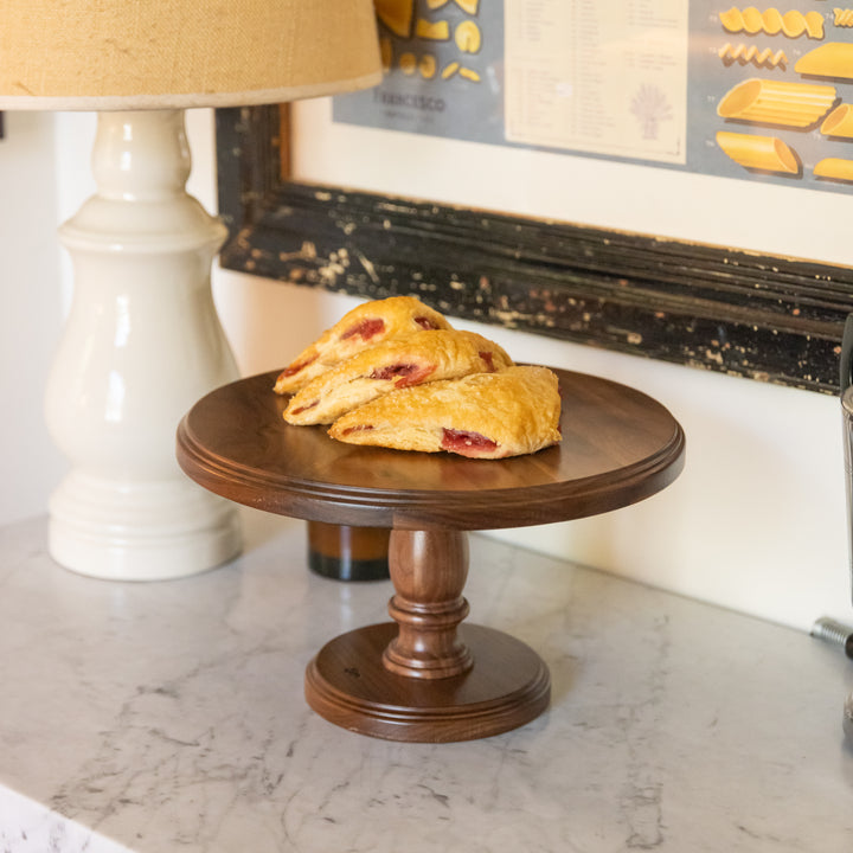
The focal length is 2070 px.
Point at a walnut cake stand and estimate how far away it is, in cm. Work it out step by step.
Location: (430, 542)
Opposite edges: (196, 481), (679, 470)
Span in pixels = √((679 − 196)² + (481 − 470)²) = 483 px
Real span ≈ 29.2 cm
Distance = focal length × real span / span in pixels = 2070 × 29.2 / 483 = 125.1 cm
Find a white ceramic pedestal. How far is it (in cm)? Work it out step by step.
Location: (139, 363)
Opposite edges: (132, 579), (142, 114)
Span in pixels = √((142 − 132)² + (579 − 114)²) = 465 px
Real span ≈ 32.6 cm
Distance = focal length × real span / span in pixels = 2070 × 32.6 / 465 = 145.1 cm
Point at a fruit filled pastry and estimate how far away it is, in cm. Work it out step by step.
Location: (462, 416)
Opposite edges: (329, 430), (559, 406)
Span in pixels = √((559 − 329)² + (430 − 406)²) = 231 px
Real span ≈ 13.6 cm
Distance = focal length × real span / span in pixels = 2070 × 13.6 / 231 = 121.9 cm
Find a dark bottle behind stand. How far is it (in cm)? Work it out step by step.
Location: (347, 551)
Opposite edges: (308, 545), (386, 558)
Span in pixels = √((386 − 308)² + (558 − 545)²) = 79 px
Real span ≈ 5.6 cm
Distance = focal length × real span / span in pixels = 2070 × 5.6 / 79 = 146.7 cm
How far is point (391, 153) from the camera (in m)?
1.539
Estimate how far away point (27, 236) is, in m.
1.866
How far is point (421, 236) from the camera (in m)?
1.525
